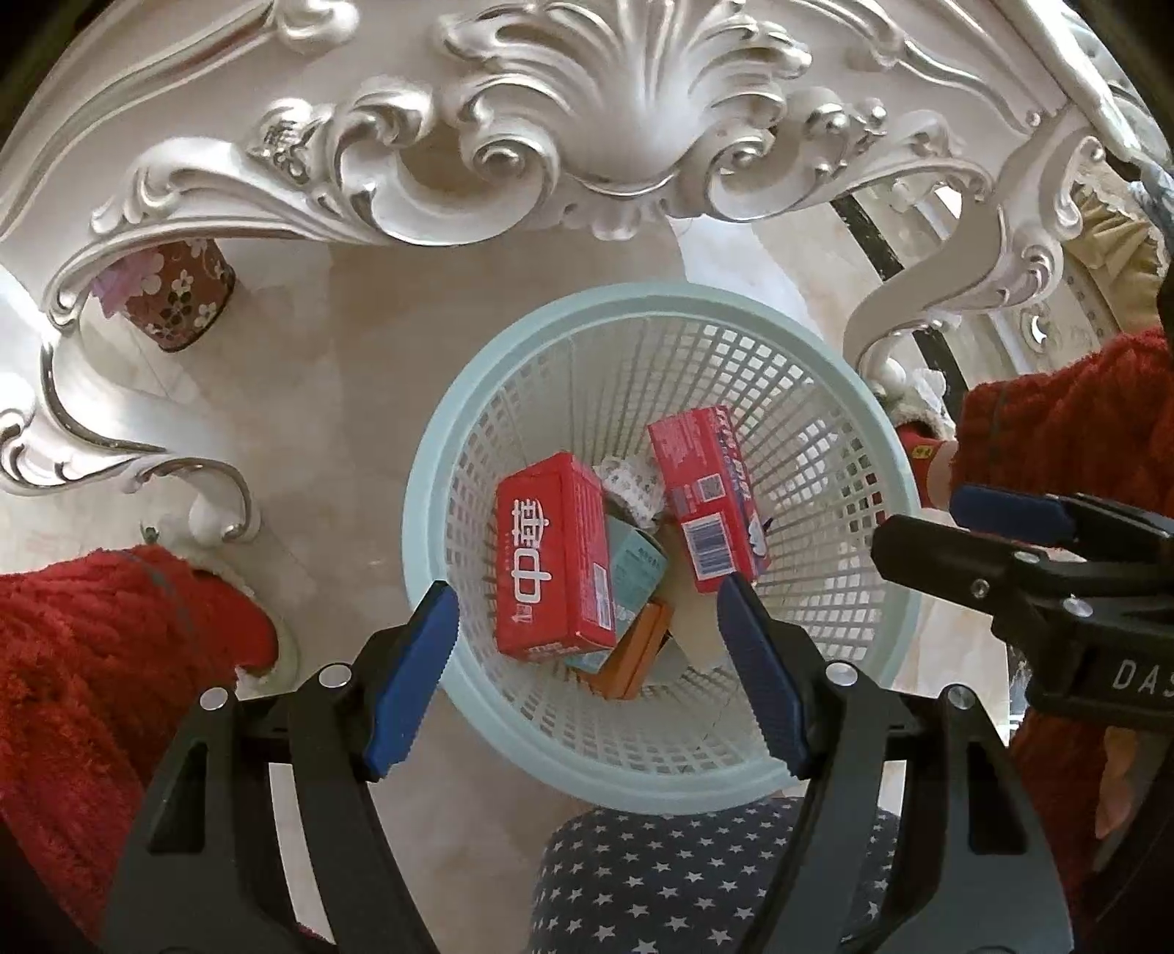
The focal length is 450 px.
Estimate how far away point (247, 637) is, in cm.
29.3
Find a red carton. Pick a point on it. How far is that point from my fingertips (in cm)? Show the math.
Where the fingertips would meet: at (585, 594), depth ≈ 13.1 cm
Red carton: at (552, 531), depth ≈ 22.5 cm
Ahead = object depth - fingertip depth = 22.5 - 13.1 = 9.4 cm
Right of the fingertips ≈ -1.7 cm
Down from the fingertips ≈ -0.7 cm
Distance = √(ahead² + right² + down²) = √(9.4² + (-1.7)² + (-0.7)²) = 9.6 cm
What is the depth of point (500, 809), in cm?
33.6
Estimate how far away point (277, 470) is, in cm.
40.5
